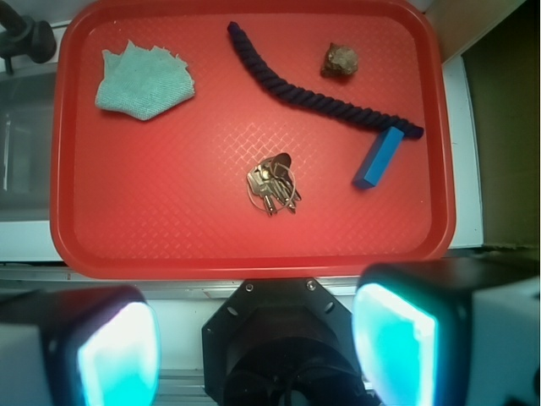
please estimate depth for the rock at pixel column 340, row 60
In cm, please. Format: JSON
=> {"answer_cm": 26.8}
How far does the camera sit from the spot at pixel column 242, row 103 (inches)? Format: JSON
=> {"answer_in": 11.6}
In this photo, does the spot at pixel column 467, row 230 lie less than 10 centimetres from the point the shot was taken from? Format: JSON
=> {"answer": false}
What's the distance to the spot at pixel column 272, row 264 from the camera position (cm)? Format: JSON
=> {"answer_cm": 28.5}
